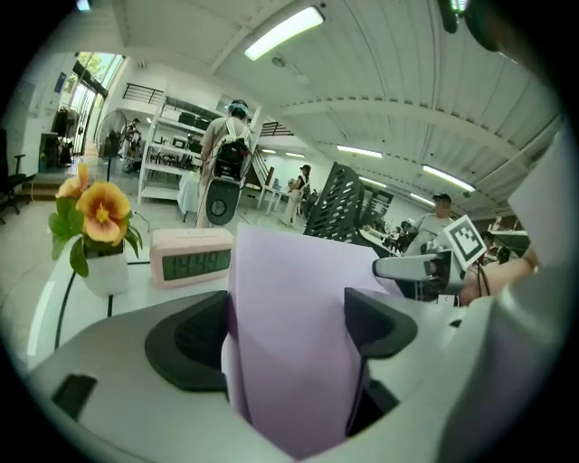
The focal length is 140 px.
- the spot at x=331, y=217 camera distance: 1.3 feet
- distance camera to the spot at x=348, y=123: 8.3 feet
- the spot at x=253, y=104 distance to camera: 8.5 feet
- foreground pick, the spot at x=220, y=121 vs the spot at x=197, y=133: the spot at x=220, y=121
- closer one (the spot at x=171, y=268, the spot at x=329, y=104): the spot at x=171, y=268
